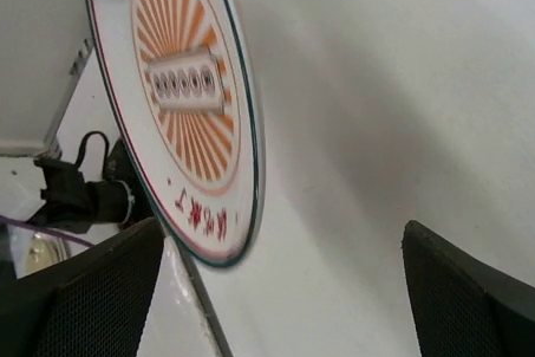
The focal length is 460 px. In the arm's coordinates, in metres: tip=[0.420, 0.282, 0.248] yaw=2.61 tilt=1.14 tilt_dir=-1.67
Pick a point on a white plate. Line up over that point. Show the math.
White plate: pixel (173, 53)
Going straight down, the gripper lands at: (520, 224)
Gap right in the picture ~ -0.080 m
Gap up in the picture ~ 0.079 m
Picture right, in the arm's axes = (cos(yaw), sin(yaw)) = (cos(2.61), sin(2.61)) = (-0.862, 0.507)
Picture up, in the arm's axes = (-sin(yaw), cos(yaw)) = (-0.507, -0.862)
Move = gap right * picture right + gap up * picture up = -0.080 * (-0.862, 0.507) + 0.079 * (-0.507, -0.862) = (0.029, -0.109) m
New position = tip + move = (0.420, 0.282) + (0.029, -0.109) = (0.449, 0.173) m
Distance to move = sqrt(0.029**2 + (-0.109)**2) = 0.113 m
Lined up to begin with (within 0.02 m)? 0.113 >= 0.02, so no
